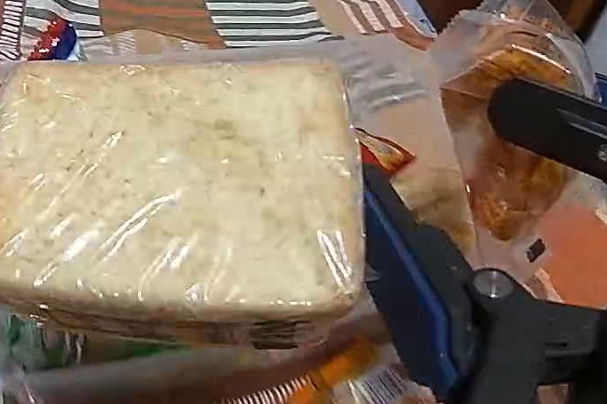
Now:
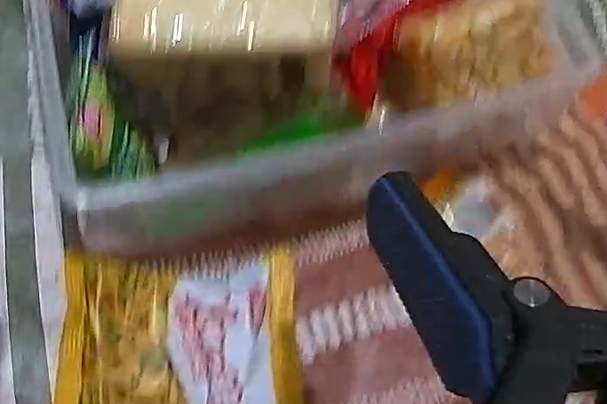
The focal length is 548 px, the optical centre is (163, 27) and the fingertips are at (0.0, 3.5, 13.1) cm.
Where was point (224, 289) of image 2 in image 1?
out of view
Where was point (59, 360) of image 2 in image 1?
out of view
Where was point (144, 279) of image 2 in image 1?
out of view
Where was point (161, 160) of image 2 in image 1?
[75, 351]
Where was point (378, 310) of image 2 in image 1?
out of view
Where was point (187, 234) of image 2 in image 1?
[108, 400]
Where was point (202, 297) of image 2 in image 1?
out of view
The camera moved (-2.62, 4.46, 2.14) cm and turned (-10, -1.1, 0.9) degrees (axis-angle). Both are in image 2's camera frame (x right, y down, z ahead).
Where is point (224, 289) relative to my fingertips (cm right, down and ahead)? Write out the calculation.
Same point in image 1: out of view, so can't triangulate
Depth ~ 17.3 cm
Right of the camera ~ 2.1 cm
Down from the camera ~ 9.1 cm
Offset = (right, down, depth) - fingertips = (2.1, 9.1, 17.3) - (0.0, 3.5, 13.1) = (2.1, 5.6, 4.2) cm
Would closing now pinch that exact spot? no
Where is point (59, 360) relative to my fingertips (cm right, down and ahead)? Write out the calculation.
Same point in image 1: out of view, so can't triangulate
Depth ~ 15.3 cm
Right of the camera ~ -3.4 cm
Down from the camera ~ 11.0 cm
Offset = (right, down, depth) - fingertips = (-3.4, 11.0, 15.3) - (0.0, 3.5, 13.1) = (-3.4, 7.5, 2.2) cm
Would closing now pinch that exact spot? no
